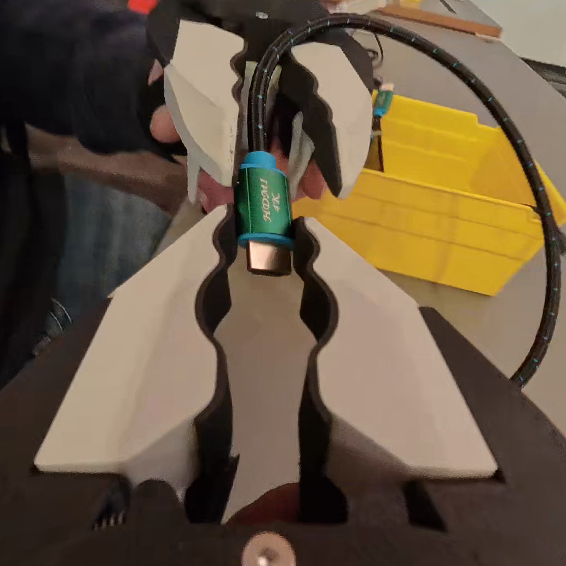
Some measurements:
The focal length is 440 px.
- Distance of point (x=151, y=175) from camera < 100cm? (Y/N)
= N
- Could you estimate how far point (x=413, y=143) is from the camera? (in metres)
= 0.527
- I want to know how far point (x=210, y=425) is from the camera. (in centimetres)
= 7.2
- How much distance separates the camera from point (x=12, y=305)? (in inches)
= 11.3
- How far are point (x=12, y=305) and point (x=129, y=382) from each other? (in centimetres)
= 26.1
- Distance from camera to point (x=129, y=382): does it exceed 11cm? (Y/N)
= N
